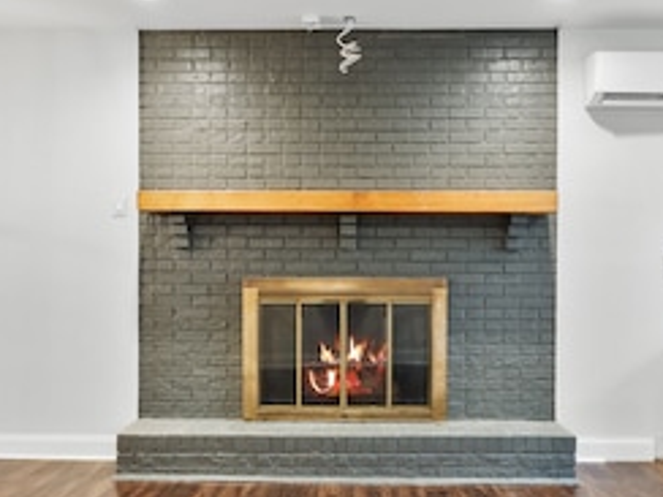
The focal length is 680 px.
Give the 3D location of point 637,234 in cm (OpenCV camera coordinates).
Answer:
(191, -7, 417)

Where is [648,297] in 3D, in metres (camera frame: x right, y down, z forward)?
(1.98, 0.32, 4.14)

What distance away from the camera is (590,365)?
4.12 metres

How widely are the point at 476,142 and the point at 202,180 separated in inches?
68.1

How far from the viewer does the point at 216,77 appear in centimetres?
434

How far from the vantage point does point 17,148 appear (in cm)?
437

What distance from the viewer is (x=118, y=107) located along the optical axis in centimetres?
436

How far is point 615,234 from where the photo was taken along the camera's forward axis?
13.7 feet

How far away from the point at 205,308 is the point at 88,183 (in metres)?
1.07

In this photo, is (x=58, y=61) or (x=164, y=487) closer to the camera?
(x=164, y=487)

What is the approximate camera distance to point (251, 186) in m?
4.29

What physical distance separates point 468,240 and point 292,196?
1.14m

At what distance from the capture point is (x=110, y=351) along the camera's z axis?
4.28 m

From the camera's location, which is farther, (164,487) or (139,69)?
(139,69)

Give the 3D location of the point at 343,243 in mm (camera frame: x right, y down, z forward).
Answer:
(85, -20, 4236)

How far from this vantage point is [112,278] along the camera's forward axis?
430cm

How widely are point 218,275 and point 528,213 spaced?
193 centimetres

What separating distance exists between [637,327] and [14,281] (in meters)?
3.90

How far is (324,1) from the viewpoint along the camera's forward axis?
387 cm

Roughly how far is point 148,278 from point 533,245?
2423mm

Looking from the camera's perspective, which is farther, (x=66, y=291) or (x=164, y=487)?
(x=66, y=291)
